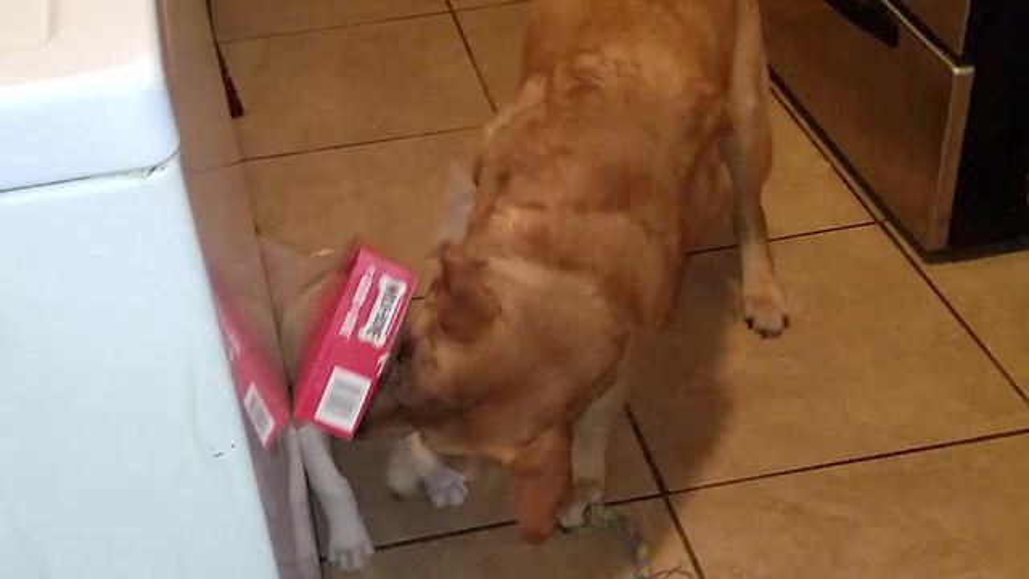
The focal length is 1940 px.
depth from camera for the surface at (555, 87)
Maybe 232.5 centimetres.
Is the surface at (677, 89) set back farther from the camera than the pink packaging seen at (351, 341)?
Yes.
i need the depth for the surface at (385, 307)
About 164.9 centimetres.
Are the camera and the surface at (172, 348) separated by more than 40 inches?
Yes.
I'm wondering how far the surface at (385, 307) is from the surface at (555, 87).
About 74.1 centimetres apart.
